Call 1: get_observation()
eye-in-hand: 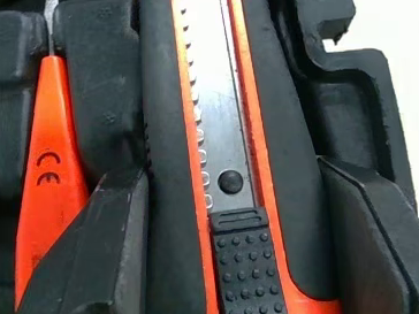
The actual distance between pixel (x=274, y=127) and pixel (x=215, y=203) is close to 0.02 meters.
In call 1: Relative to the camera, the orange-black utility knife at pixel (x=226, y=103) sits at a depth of 0.10 meters.
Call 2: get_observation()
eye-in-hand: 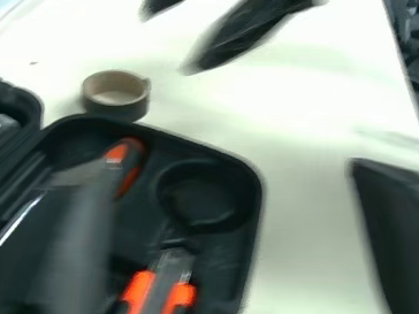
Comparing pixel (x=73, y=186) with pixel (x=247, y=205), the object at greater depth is pixel (x=247, y=205).
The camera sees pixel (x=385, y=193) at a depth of 0.09 meters.
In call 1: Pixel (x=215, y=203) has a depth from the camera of 0.10 meters.
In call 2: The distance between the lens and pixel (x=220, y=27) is 0.28 meters.
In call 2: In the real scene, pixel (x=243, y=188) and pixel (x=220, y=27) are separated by 0.10 meters, point to point.
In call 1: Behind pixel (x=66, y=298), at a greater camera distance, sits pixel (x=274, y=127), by 0.04 meters.
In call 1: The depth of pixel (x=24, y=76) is 0.10 meters.
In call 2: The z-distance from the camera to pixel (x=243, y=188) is 0.26 meters.
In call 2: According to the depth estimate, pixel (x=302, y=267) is 0.25 meters from the camera.
